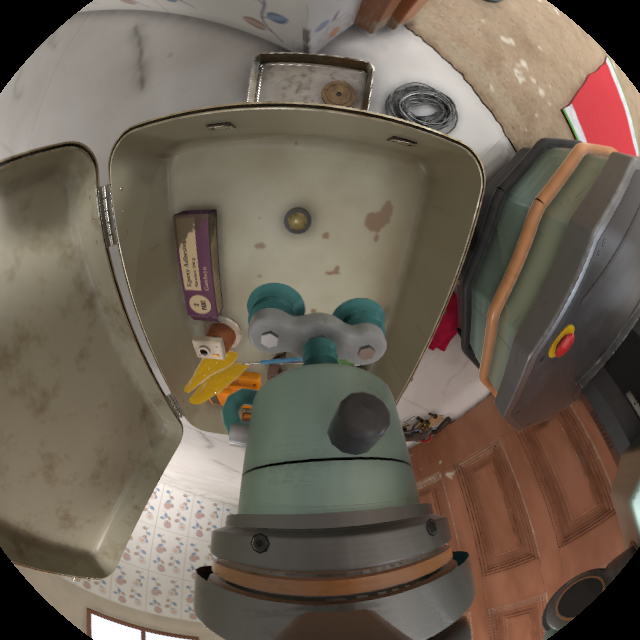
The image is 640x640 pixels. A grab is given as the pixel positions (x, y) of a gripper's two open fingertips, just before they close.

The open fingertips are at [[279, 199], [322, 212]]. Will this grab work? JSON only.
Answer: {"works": false, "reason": "slips"}

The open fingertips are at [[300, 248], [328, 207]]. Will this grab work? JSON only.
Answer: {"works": false, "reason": "slips"}

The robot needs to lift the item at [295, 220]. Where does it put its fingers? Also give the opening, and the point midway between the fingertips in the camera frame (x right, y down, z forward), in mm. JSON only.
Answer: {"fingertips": [[278, 214], [317, 224]], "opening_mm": 61, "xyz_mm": [-33, -150, 331]}

